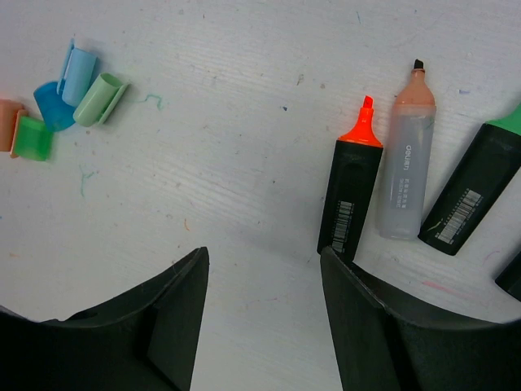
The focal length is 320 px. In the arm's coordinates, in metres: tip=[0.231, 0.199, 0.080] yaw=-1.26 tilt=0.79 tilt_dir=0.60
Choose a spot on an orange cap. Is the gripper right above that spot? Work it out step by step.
Orange cap: pixel (361, 134)
Going straight down, the gripper lands at: (293, 214)
Offset right in the image ≈ 0.042 m
Offset up in the image ≈ 0.051 m
Image right, in the arm's axes = (cos(yaw), sin(yaw)) = (cos(-1.26), sin(-1.26)) = (0.306, -0.952)
Image up, in the arm's axes = (-sin(yaw), cos(yaw)) = (0.952, 0.306)
Move = offset right · image right + offset up · image up = 0.042 · (0.306, -0.952) + 0.051 · (0.952, 0.306) = (0.061, -0.024) m
Goal = tip + move = (0.231, 0.199) + (0.061, -0.024) = (0.292, 0.175) m
Length of the move = √(0.061² + (-0.024)²) = 0.066 m
Lined up (within 0.02 m)? 0.066 ≥ 0.02, so no
